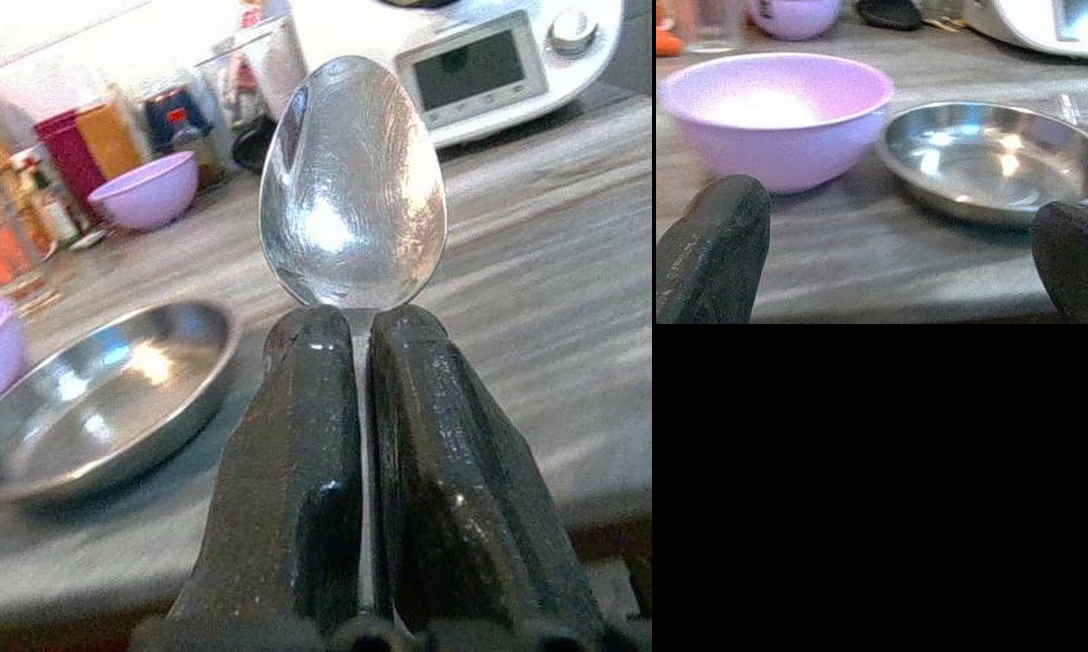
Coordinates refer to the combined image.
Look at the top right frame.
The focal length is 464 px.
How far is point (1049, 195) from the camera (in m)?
0.30
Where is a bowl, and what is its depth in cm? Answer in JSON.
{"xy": [773, 113], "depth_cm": 34.4}
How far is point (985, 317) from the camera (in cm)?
23.6
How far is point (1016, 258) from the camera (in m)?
0.26
